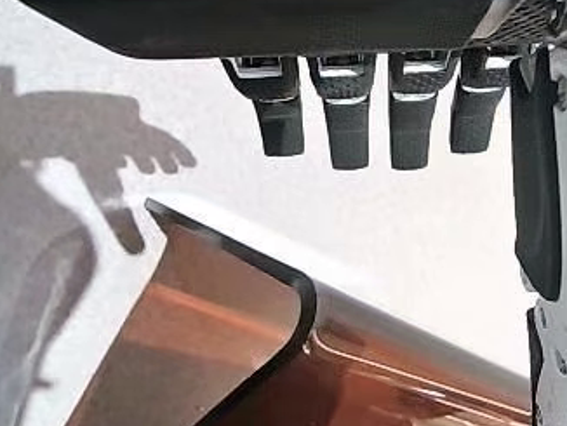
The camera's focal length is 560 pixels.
<question>Compared to the spot at (82, 98), how much farther from the lens is the spot at (491, 216)?
(A) 27.6 centimeters
(B) 13.0 centimeters</question>
<answer>(A) 27.6 centimeters</answer>
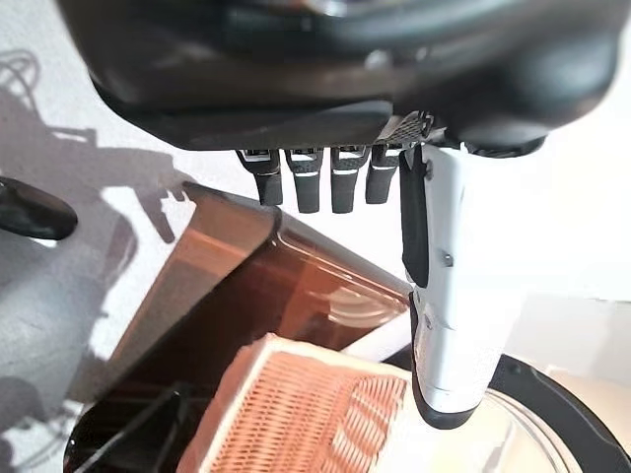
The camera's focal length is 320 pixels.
<question>Compared to the spot at (189, 369), how much farther from the lens is the spot at (556, 362)?
(A) 28.2 centimeters
(B) 15.4 centimeters
(C) 8.5 centimeters
(D) 51.4 centimeters</question>
<answer>(D) 51.4 centimeters</answer>
